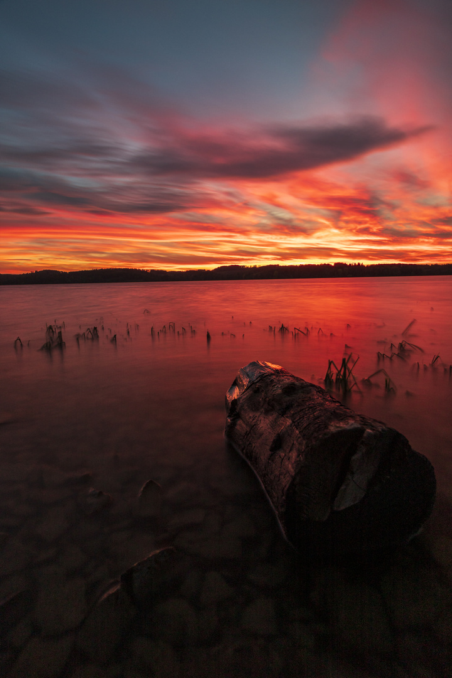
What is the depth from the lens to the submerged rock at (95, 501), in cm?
89.8
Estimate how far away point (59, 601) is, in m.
0.621
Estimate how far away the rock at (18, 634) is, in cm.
56.8
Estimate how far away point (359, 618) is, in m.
0.591
